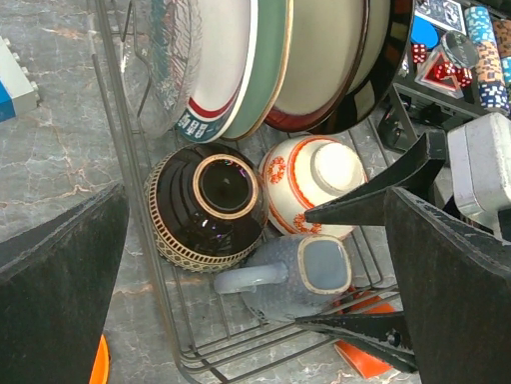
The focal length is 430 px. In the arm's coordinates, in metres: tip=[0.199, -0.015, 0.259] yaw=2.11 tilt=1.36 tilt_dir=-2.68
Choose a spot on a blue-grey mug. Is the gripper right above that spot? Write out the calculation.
Blue-grey mug: at (293, 276)
Spot straight below the gripper: (151, 295)
Offset right in the picture ≈ 0.083 m
Offset up in the picture ≈ 0.004 m
Picture right, in the arm's axes = (cos(yaw), sin(yaw)) = (cos(2.11), sin(2.11)) = (-0.513, 0.858)
Picture up, in the arm's axes = (-sin(yaw), cos(yaw)) = (-0.858, -0.513)
Move = offset right × picture right + offset up × picture up = 0.083 × (-0.513, 0.858) + 0.004 × (-0.858, -0.513) = (-0.046, 0.069) m
New position = tip + move = (0.199, -0.015) + (-0.046, 0.069) = (0.153, 0.054) m
Length of the move = √((-0.046)² + 0.069²) = 0.083 m
Lined up (within 0.02 m)? 0.083 ≥ 0.02, so no
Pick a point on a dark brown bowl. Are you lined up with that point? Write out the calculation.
Dark brown bowl: at (203, 186)
Spot straight below the gripper: (151, 295)
Offset right in the picture ≈ 0.019 m
Offset up in the picture ≈ 0.068 m
Picture right, in the arm's axes = (cos(yaw), sin(yaw)) = (cos(2.11), sin(2.11)) = (-0.513, 0.858)
Picture up, in the arm's axes = (-sin(yaw), cos(yaw)) = (-0.858, -0.513)
Move = offset right × picture right + offset up × picture up = 0.019 × (-0.513, 0.858) + 0.068 × (-0.858, -0.513) = (-0.068, -0.019) m
New position = tip + move = (0.199, -0.015) + (-0.068, -0.019) = (0.131, -0.034) m
Length of the move = √((-0.068)² + (-0.019)²) = 0.071 m
Lined up (within 0.02 m)? 0.071 ≥ 0.02, so no
